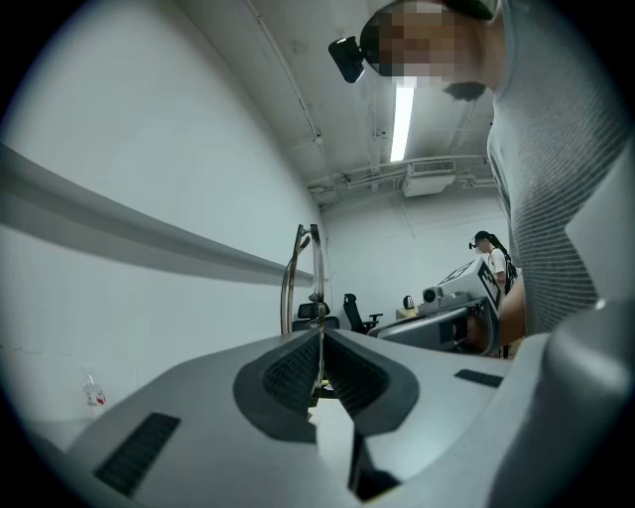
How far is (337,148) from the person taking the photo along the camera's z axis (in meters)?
2.130

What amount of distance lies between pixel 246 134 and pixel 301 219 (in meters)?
1.180

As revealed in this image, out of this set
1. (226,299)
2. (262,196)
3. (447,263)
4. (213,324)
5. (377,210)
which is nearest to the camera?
(213,324)

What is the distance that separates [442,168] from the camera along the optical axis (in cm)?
195.1

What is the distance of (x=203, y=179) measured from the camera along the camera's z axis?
607 millimetres

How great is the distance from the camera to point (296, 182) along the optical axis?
210.8 centimetres

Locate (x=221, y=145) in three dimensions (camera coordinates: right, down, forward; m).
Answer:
(-0.617, -0.696, 0.736)

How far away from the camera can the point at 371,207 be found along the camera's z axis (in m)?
3.053

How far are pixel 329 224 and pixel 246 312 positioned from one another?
269.8 cm

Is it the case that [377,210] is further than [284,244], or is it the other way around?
[377,210]

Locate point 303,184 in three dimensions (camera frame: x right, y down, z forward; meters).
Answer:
(-0.262, -1.220, 2.469)

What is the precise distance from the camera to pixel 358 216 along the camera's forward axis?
3.112 metres

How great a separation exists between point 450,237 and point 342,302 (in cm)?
248.7

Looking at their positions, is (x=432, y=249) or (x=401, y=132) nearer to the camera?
(x=401, y=132)

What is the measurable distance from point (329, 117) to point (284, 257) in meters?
1.983

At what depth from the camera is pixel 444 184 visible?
84.84 inches

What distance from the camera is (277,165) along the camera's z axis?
5.046ft

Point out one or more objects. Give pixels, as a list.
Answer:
- glasses (317,268)
- person (493,261)
